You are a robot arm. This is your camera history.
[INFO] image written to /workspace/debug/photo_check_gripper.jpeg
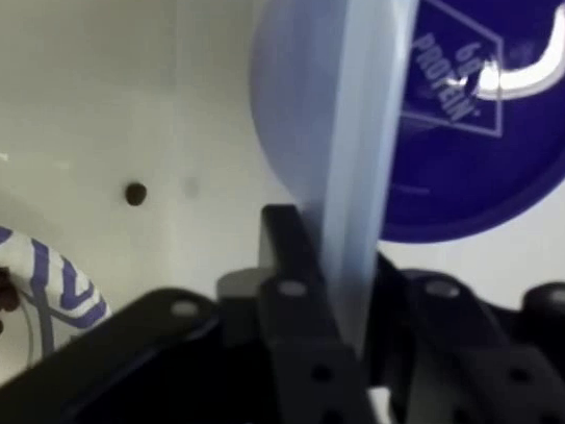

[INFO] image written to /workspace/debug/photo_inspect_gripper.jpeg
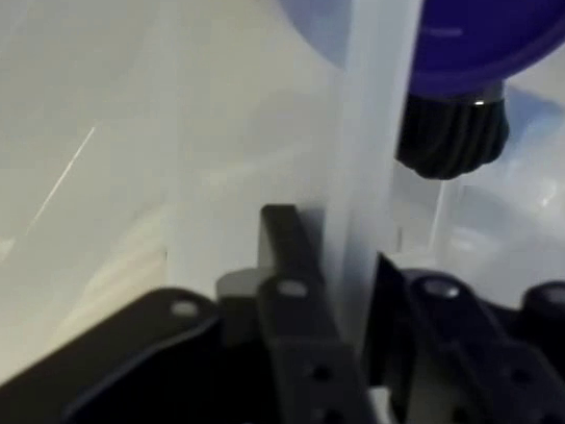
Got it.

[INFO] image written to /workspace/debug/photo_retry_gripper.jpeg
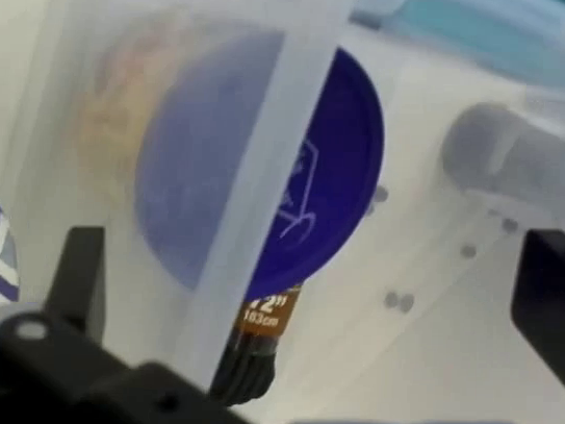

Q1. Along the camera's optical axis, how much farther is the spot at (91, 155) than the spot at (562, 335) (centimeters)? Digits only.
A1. 13.8

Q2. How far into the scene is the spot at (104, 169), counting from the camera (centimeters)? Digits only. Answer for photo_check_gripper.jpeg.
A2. 25.8

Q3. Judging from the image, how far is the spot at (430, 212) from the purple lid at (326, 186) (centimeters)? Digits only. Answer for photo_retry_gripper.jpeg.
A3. 18.8

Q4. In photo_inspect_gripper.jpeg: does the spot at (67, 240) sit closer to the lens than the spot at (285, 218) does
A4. no

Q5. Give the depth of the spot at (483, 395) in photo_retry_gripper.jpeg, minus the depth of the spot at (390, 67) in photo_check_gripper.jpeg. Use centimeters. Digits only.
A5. 37.3

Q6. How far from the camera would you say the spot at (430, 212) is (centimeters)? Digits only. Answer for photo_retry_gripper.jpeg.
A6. 43.0

